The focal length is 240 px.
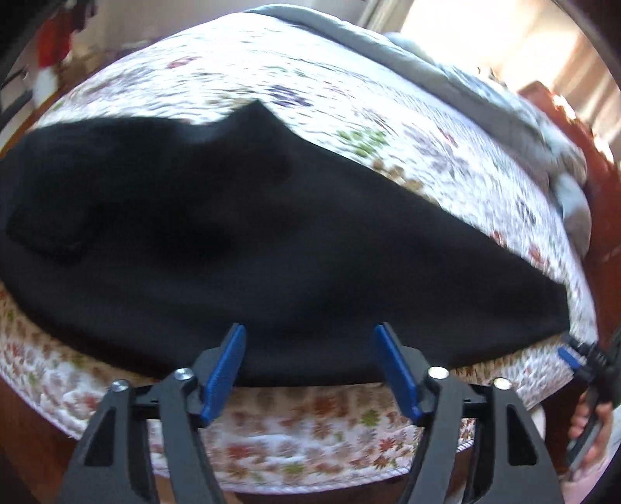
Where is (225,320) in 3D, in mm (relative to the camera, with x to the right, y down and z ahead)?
(-50, 34, 132)

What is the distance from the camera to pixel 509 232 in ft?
1.030

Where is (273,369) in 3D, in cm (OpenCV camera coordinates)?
(-2.2, 6.2, 12.9)

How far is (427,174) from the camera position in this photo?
0.982ft

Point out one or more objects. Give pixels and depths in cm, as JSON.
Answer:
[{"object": "black pants", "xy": [241, 248], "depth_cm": 15.1}]

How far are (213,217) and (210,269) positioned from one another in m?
0.034

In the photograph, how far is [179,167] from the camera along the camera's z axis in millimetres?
140

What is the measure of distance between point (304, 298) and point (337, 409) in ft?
0.263

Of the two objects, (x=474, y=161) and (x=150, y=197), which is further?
(x=474, y=161)

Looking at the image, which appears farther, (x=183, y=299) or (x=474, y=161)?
(x=474, y=161)

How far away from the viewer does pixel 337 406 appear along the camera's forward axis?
14.0cm

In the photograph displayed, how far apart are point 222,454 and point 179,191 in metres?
0.173

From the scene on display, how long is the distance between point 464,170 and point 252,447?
0.510m

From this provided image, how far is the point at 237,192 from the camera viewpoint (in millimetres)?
156

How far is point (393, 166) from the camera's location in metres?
0.280

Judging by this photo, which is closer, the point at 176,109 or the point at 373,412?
the point at 373,412

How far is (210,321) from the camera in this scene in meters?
0.130

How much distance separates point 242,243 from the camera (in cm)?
15.1
